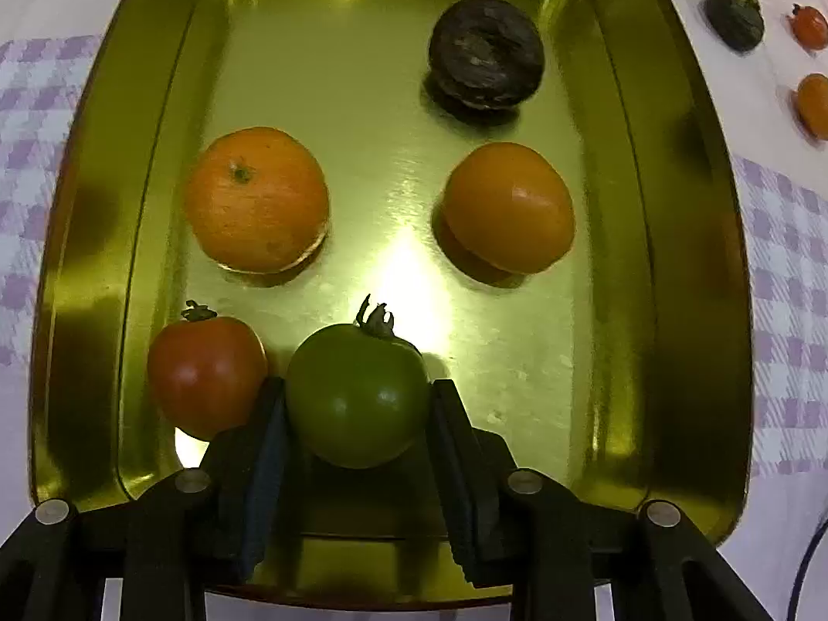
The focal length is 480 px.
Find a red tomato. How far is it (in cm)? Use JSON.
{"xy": [205, 362], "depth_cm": 10.9}
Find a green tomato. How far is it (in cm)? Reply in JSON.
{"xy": [354, 383], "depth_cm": 10.3}
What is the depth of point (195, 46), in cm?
16.1
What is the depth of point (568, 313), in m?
0.14
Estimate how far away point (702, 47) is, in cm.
17.4
